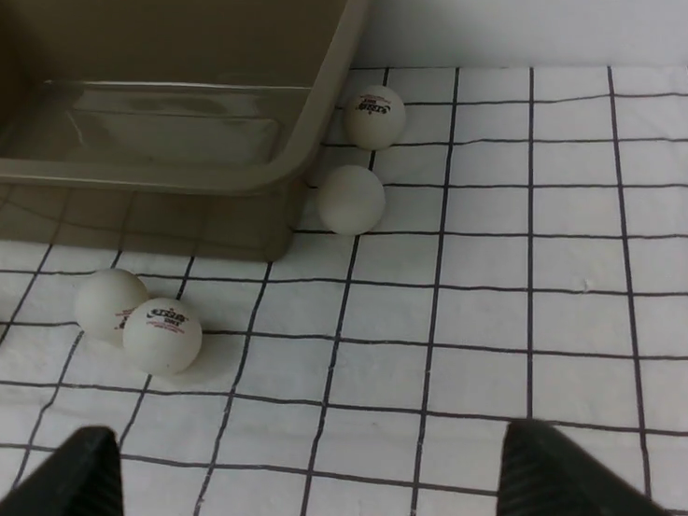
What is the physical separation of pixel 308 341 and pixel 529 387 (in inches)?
4.44

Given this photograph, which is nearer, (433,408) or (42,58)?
(433,408)

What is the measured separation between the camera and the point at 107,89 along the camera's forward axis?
0.62m

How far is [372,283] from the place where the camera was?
46.7 centimetres

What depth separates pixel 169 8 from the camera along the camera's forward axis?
1.901ft

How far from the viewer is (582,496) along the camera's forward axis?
0.09 m

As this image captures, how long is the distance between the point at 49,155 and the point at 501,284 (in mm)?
324

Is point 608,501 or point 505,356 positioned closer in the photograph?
point 608,501

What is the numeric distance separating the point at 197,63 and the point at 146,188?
0.733 feet

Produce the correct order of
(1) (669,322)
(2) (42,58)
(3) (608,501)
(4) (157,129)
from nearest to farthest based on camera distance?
(3) (608,501) → (1) (669,322) → (4) (157,129) → (2) (42,58)

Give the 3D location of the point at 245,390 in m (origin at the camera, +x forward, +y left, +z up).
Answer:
(0.426, 0.050, -0.067)

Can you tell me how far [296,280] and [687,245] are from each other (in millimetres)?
208

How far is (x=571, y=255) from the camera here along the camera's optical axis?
0.47 meters

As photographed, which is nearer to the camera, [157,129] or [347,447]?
[347,447]

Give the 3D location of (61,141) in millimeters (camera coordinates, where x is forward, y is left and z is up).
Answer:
(587, 200, 83)

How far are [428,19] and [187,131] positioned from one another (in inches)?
7.05

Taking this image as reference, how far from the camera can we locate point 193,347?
1.389 feet

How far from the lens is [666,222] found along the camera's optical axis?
1.558 feet

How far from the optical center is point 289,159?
16.05 inches

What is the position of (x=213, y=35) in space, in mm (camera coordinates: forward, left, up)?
(587, 91, 155)

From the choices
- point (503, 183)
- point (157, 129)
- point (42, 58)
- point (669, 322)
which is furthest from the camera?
point (42, 58)

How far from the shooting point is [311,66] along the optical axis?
1.925ft

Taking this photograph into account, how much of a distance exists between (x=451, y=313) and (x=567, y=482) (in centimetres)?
35.1
